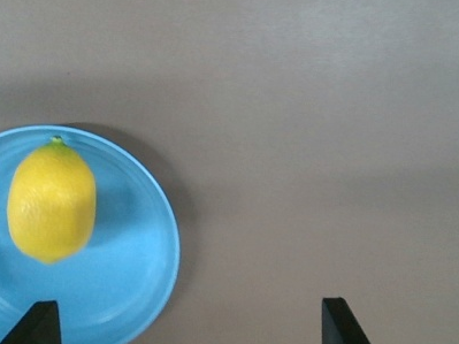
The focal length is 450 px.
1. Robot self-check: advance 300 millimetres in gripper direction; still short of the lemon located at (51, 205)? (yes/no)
No
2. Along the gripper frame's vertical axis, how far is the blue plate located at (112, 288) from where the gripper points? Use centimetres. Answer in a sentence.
For the arm to point straight at the blue plate located at (112, 288), its up/down shift in the gripper's own frame is 8.4 centimetres down.
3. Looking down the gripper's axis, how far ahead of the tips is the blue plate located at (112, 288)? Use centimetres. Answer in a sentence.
The along-axis distance from the fingertips to the blue plate located at (112, 288) works out to 19.7 centimetres.
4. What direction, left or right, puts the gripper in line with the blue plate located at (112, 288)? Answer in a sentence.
The lateral correction needed for the blue plate located at (112, 288) is to the left.
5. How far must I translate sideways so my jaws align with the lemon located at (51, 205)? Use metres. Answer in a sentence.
Taken left-right from the claw, the lemon located at (51, 205) is located 0.104 metres to the left.
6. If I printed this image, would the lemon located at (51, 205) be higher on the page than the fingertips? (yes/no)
Yes.
